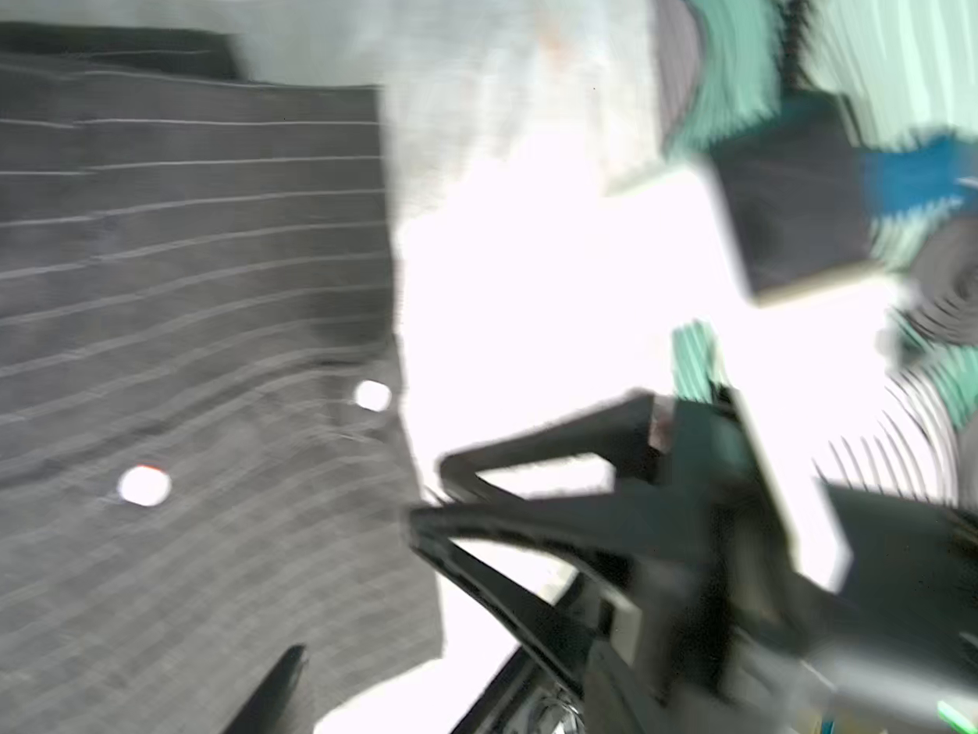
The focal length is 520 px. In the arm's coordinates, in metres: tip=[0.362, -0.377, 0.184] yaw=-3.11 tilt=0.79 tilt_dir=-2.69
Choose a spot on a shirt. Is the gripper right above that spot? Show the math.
Shirt: pixel (35, 291)
Spot straight below the gripper: (193, 469)
Gap right in the image ~ -0.039 m
Gap up in the image ~ 0.061 m
Image right, in the arm's axes = (cos(yaw), sin(yaw)) = (cos(-3.11), sin(-3.11)) = (-1.000, -0.032)
Image up, in the arm's axes = (-sin(yaw), cos(yaw)) = (0.032, -1.000)
Move = gap right * image right + gap up * image up = -0.039 * (-1.000, -0.032) + 0.061 * (0.032, -1.000) = (0.041, -0.060) m
New position = tip + move = (0.362, -0.377) + (0.041, -0.060) = (0.403, -0.437) m
Distance to move = sqrt(0.041**2 + (-0.060)**2) = 0.073 m
Lined up (within 0.02 m)? 0.073 >= 0.02, so no
